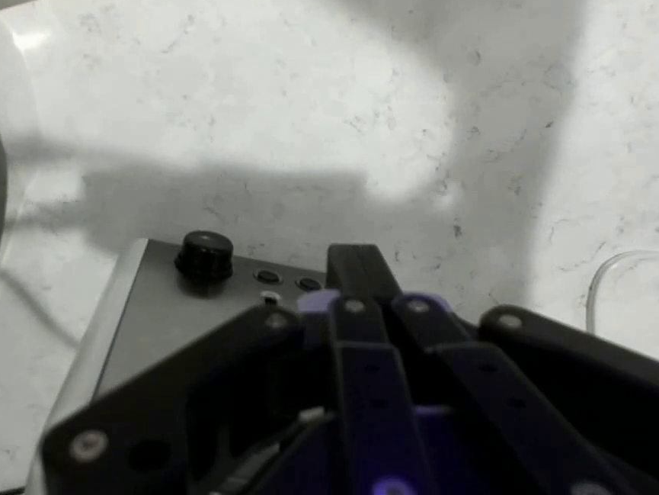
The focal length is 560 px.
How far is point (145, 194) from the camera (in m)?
0.318
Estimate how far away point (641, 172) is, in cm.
32.5
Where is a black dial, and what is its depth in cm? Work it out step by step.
Position in the image: (204, 256)
Endpoints: (177, 257), (231, 257)
Span in the image = 231 − 177 = 54 px
True span ≈ 2.7 cm
Distance = focal length × true span ÷ span in the image = 560 × 2.7 ÷ 54 = 28.0 cm
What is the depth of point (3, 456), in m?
0.383
